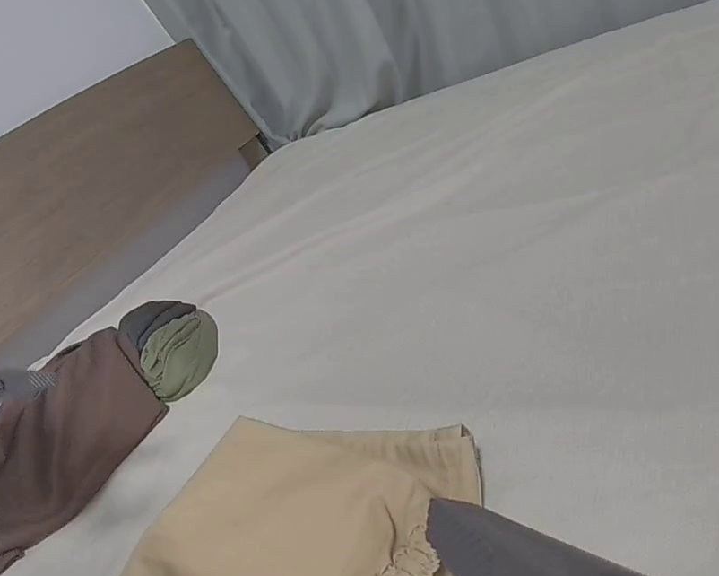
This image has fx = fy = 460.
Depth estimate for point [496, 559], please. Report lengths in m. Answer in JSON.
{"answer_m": 0.076}
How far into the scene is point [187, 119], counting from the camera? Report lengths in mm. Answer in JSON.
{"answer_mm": 1267}
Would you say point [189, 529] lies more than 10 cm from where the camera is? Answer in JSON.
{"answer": true}
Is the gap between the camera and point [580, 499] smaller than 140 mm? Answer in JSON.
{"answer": false}
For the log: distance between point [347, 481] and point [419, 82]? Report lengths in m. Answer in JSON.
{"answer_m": 1.151}
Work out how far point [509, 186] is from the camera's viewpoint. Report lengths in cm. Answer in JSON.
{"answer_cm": 57.2}
